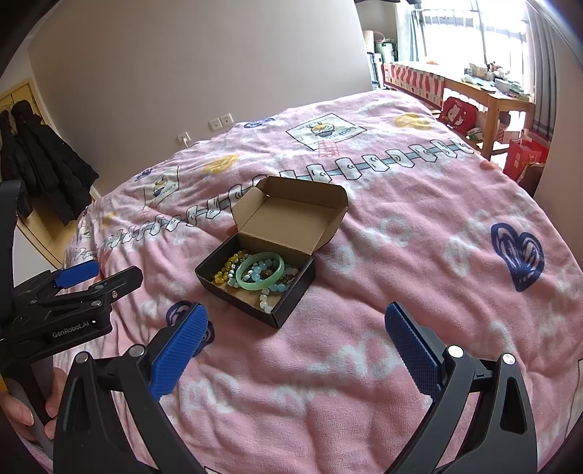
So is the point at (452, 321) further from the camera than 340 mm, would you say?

Nope

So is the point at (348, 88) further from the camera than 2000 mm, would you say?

Nope

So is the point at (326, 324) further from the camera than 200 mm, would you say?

Yep

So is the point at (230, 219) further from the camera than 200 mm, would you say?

Yep

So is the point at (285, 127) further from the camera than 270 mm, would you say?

Yep

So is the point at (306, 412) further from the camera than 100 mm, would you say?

Yep

